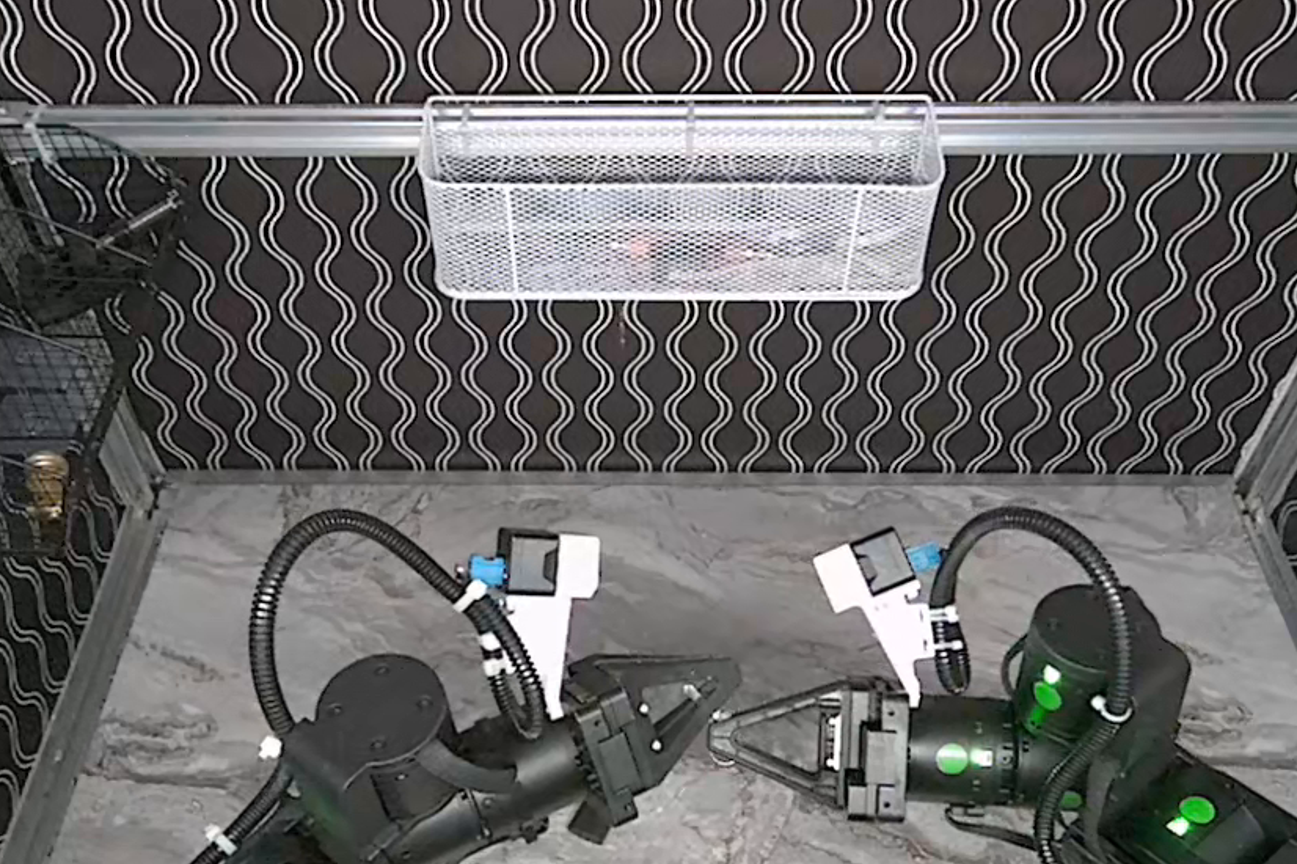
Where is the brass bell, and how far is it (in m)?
(44, 468), 0.823 m
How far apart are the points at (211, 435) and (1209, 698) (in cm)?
101.1
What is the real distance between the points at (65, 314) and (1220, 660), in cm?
104.7
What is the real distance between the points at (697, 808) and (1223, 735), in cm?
46.9
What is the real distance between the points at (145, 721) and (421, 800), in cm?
62.3
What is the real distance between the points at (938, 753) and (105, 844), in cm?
72.1
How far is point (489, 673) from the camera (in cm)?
57.2
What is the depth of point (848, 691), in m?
0.60
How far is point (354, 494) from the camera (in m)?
1.21
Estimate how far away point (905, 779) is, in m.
0.57
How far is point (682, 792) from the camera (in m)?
1.00
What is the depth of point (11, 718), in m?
1.02
